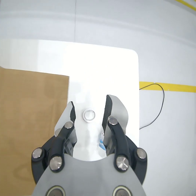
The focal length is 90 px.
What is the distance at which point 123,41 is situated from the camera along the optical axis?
1.055 metres

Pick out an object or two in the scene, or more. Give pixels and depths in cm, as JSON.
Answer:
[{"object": "bottle", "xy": [88, 114], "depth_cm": 31.4}]

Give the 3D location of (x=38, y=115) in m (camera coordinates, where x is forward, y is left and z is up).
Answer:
(0.142, 0.098, -0.029)

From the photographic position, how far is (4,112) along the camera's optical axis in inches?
5.07

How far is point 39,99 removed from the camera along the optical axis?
0.143 metres

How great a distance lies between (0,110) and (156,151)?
4.119ft

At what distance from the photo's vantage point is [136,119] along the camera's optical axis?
1.152 feet

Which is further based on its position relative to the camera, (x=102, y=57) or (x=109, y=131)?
(x=102, y=57)

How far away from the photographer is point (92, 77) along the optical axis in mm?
325

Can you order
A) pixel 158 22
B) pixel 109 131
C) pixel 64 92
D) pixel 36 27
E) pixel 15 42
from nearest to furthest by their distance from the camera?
pixel 109 131, pixel 64 92, pixel 15 42, pixel 36 27, pixel 158 22

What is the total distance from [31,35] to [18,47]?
0.811 meters

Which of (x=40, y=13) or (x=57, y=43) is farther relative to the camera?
(x=40, y=13)

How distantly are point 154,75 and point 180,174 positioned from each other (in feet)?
4.092

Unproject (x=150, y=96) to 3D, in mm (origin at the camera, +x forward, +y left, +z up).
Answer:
(975, -558, 8)

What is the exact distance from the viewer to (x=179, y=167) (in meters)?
1.026

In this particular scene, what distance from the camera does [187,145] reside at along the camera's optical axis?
1.070 metres

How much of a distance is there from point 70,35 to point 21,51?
0.811 meters

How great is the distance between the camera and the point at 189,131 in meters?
1.090
